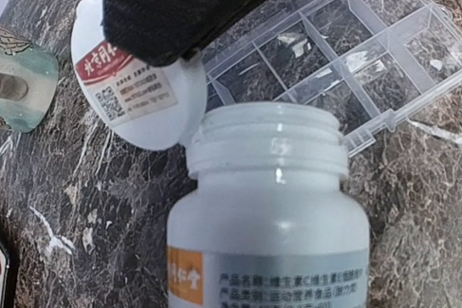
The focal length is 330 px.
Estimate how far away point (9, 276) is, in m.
0.205
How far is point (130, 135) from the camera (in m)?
0.078
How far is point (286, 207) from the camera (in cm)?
5.9
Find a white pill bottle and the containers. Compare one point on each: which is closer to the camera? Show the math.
White pill bottle: at (267, 250), depth: about 5.6 cm
Containers: at (339, 50), depth: about 13.8 cm
Comparison: 5.6 < 13.8
Answer: white pill bottle
